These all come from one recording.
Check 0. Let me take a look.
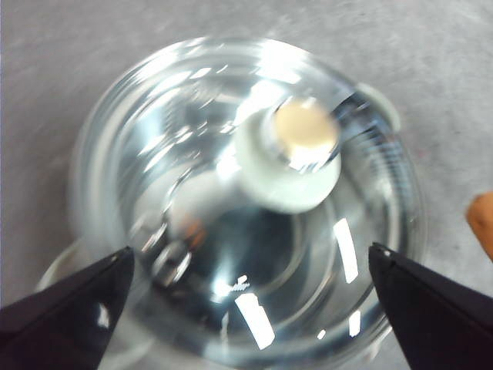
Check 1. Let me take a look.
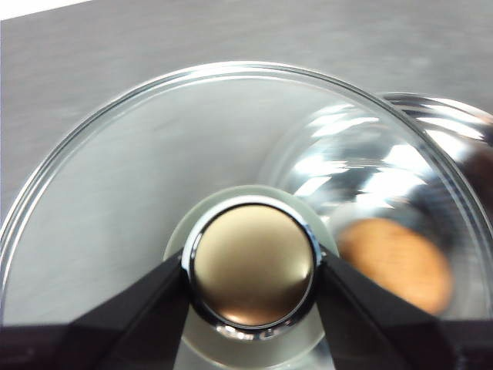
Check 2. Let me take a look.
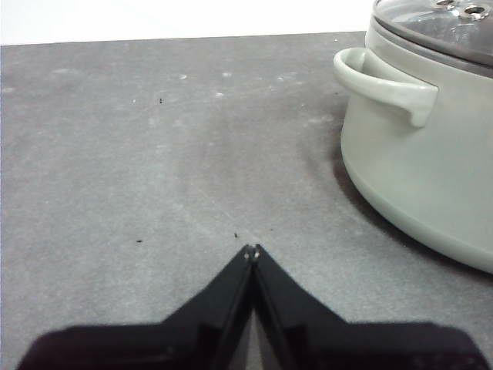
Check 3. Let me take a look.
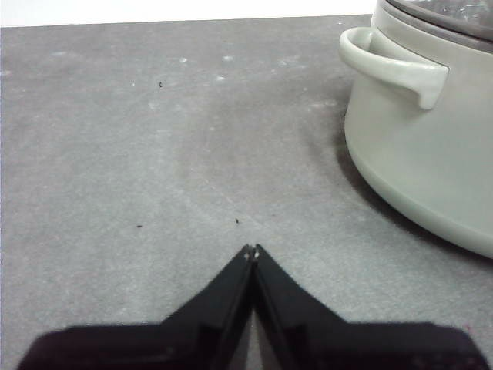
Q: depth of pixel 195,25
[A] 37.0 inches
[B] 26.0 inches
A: [B] 26.0 inches
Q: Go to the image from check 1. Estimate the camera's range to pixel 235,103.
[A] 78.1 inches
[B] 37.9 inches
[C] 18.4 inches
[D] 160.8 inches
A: [C] 18.4 inches
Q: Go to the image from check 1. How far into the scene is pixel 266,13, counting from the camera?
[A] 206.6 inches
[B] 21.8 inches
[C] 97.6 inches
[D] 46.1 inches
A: [B] 21.8 inches
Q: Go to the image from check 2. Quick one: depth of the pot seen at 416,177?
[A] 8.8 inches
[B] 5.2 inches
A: [A] 8.8 inches
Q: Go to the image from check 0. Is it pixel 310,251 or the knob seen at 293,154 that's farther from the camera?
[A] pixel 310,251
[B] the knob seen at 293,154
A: [A] pixel 310,251
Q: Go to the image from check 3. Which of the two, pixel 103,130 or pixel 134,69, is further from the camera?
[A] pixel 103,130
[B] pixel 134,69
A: [B] pixel 134,69
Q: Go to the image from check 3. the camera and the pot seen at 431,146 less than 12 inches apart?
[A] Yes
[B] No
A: [A] Yes
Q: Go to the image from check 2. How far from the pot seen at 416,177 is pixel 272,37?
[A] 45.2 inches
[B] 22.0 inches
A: [B] 22.0 inches
